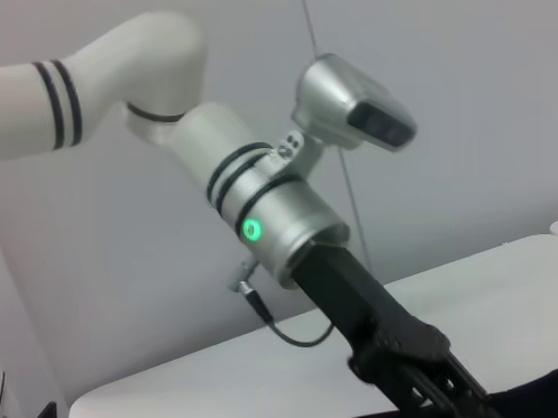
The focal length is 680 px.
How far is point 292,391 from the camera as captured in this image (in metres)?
0.629

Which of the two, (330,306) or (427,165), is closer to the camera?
(330,306)

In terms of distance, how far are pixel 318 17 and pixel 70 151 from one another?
0.997 feet

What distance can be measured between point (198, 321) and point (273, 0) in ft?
1.235

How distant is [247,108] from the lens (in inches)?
30.23

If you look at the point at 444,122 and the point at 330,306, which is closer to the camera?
the point at 330,306

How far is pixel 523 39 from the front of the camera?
2.596ft

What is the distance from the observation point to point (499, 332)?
0.620 metres

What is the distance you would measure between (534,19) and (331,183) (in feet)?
0.977

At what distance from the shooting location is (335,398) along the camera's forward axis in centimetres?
59.7

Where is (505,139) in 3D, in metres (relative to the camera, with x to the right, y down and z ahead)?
(0.276, -0.085, 0.827)

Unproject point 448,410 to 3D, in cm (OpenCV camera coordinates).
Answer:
(9.9, 11.8, 39.5)

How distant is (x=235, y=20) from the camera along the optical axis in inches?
29.02

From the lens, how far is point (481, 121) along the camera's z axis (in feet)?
2.677

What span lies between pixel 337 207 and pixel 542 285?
0.256 m

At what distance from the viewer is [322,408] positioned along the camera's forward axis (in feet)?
1.929

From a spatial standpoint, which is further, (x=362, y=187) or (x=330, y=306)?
(x=362, y=187)

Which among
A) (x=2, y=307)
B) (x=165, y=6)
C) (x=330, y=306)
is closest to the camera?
(x=330, y=306)

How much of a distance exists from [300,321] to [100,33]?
0.375 metres

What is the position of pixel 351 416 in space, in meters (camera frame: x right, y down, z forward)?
(0.061, 0.174, 0.564)

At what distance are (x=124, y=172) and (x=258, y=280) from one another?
20.6 centimetres

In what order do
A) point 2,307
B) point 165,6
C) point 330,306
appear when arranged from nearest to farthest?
1. point 330,306
2. point 165,6
3. point 2,307

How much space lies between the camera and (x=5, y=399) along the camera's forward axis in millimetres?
2008
